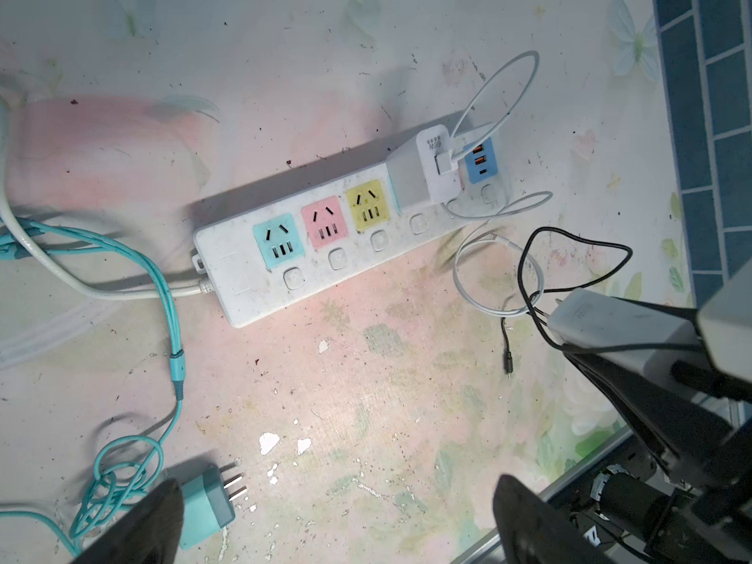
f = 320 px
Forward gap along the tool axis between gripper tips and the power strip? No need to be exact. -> 19cm
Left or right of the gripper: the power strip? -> Left
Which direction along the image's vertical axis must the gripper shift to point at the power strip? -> Up
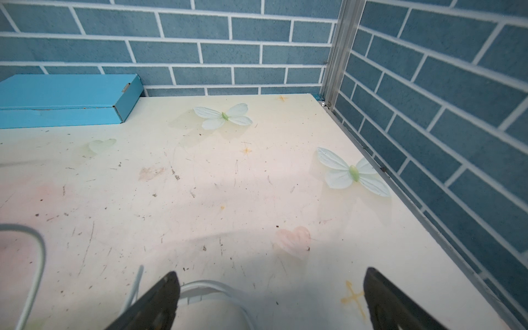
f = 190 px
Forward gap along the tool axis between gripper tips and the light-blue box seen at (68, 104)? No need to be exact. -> 23cm
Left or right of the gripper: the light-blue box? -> Left
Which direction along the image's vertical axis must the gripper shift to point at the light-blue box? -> Up
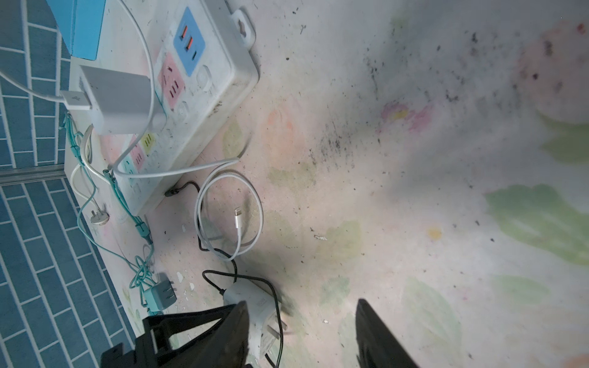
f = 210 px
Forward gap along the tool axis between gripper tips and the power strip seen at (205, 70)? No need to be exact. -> 12cm
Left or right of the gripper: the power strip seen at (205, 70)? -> Left
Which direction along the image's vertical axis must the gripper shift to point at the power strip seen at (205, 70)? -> Up
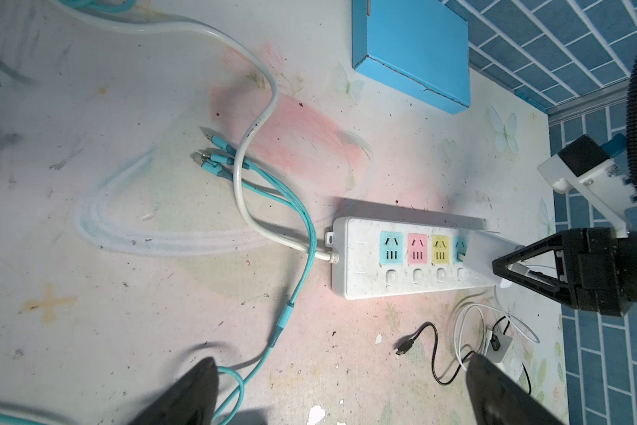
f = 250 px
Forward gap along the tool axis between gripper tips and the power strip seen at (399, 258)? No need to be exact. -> 17cm
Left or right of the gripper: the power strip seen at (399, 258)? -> Right
